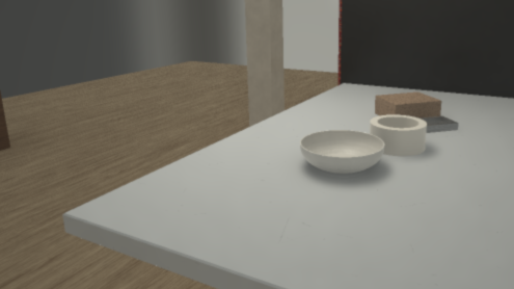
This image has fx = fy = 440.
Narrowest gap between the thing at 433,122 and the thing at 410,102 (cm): 2.0cm
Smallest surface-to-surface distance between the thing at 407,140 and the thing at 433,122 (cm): 5.5cm
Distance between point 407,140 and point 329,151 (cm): 13.8cm
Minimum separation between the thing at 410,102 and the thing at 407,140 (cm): 9.8cm
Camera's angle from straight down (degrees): 71 deg
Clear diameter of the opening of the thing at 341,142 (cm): 13.6cm
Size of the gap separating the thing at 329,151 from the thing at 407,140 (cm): 2.3cm
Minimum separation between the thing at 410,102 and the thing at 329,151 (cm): 20.4cm
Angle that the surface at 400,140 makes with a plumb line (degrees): 0 deg
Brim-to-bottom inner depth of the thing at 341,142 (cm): 3.6cm
